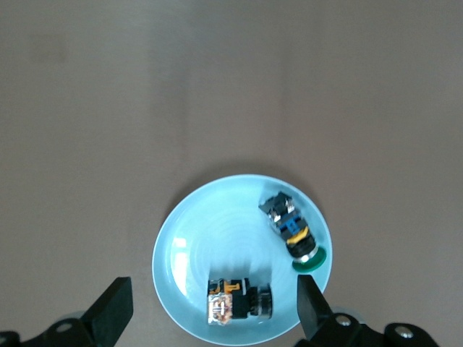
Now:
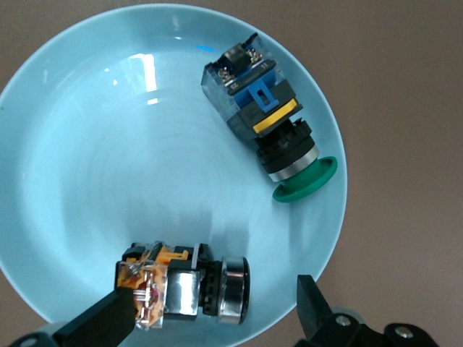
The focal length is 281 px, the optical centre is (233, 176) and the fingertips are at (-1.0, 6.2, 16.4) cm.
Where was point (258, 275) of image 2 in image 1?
[281, 302]
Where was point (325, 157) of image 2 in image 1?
[321, 249]
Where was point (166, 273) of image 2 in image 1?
[231, 298]
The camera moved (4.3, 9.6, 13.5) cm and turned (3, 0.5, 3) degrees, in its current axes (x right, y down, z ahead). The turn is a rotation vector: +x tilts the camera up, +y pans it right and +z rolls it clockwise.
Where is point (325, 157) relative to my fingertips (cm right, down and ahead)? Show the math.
In image 1: (321, 249)
Lens distortion: small
Without the rotation = (321, 249) rotated by (-3, -0.5, -3) degrees = (324, 260)
Shift in y = 260 - 157 = 103 px
Pixels from centre = 260 - 176 = 84 px
Depth = (focal length × move down - pixels from centre × move ahead) / shift = (281 × 9.6 - 84 × 13.5) / 103 = (2697.6 - 1134) / 103 = 1563.6 / 103 = 15.2 cm
Right of the camera = (x - centre x) × depth / focal length = (325 - 233) × 15.2 / 281 = 5.0 cm
Down from the camera = (y - centre y) × depth / focal length = (157 - 176) × 15.2 / 281 = -1.0 cm
Offset = (right, down, depth) - fingertips = (5.0, -1.0, 15.2) - (-1.0, 6.2, 16.4) = (6.0, -7.2, -1.2) cm
Between the fingers? no
